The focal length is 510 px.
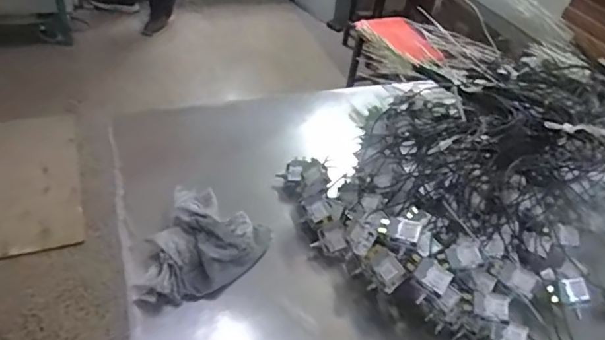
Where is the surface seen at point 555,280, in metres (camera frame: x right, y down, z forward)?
(0.357, 0.156, 0.713)

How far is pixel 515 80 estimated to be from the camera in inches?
40.88

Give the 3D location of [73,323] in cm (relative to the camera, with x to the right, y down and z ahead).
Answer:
(-64.5, 43.1, 142.5)

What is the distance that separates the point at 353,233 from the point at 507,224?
265 millimetres

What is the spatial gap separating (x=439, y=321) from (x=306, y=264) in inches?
8.28

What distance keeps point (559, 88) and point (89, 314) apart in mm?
1331

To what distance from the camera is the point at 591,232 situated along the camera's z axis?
0.791 meters

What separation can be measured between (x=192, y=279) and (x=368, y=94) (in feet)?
2.098

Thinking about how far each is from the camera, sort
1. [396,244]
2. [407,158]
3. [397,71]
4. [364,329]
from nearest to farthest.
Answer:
[396,244], [364,329], [407,158], [397,71]

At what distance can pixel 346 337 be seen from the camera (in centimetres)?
74.4

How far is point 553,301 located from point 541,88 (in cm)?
43.0

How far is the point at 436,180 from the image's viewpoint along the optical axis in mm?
866

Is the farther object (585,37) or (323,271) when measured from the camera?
(585,37)

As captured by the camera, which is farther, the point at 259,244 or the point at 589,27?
the point at 589,27

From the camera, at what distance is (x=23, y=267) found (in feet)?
5.087

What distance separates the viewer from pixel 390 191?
0.785m

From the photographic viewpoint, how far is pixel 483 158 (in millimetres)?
864

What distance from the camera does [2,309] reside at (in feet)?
4.729

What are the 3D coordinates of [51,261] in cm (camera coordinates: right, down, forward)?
(-77.8, 28.3, 157.0)

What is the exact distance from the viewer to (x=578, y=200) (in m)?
0.827

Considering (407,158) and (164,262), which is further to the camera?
(407,158)

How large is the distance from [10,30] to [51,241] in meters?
1.217

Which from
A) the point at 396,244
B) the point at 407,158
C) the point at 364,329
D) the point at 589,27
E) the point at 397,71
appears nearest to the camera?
the point at 396,244
